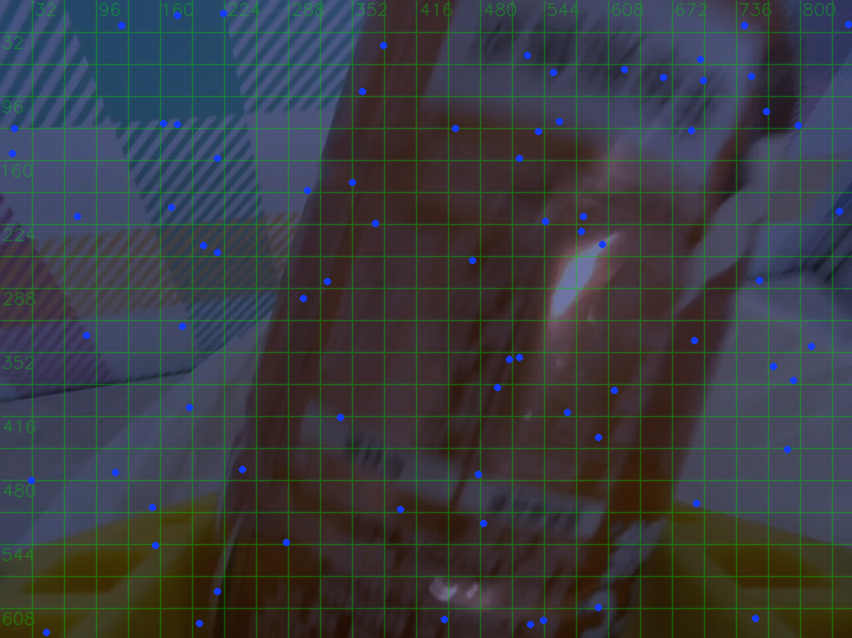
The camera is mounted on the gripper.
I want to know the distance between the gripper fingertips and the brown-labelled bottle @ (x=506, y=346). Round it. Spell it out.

Five centimetres.

